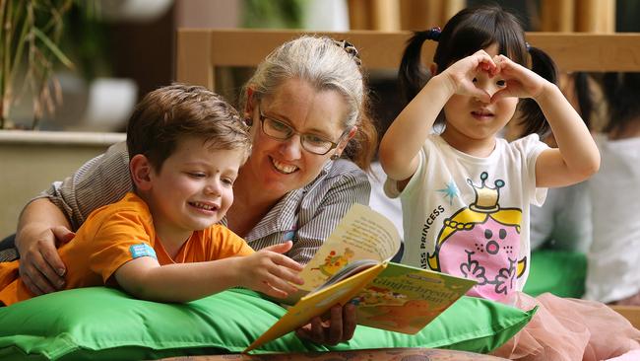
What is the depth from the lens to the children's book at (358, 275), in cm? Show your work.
Opposite edges: (356, 205), (247, 352)
Actual size across the line of sight ≈ 22.3 cm
Apparent size = √((356 − 247)² + (352 − 205)²) = 183 px
Focal length ≈ 3560 px
Distance from the camera = focal length × actual size ÷ apparent size = 3560 × 22.3 ÷ 183 = 433.8 cm
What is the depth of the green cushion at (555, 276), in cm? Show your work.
Opposite edges: (529, 274), (586, 273)
Actual size across the line of sight ≈ 8.4 cm
Apparent size = √((586 − 529)² + (274 − 273)²) = 57 px
Distance from the camera = focal length × actual size ÷ apparent size = 3560 × 8.4 ÷ 57 = 524.6 cm
